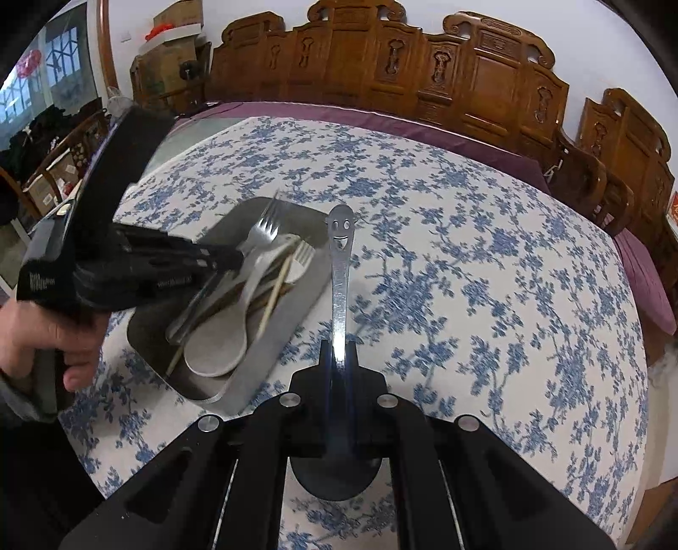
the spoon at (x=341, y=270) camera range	14.7 centimetres
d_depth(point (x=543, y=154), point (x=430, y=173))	33.9 centimetres
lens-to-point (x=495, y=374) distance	20.6 centimetres
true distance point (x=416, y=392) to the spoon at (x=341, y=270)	13.0 centimetres
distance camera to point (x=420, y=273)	28.0 centimetres
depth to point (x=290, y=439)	6.7 centimetres
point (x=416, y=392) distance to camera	20.1 centimetres
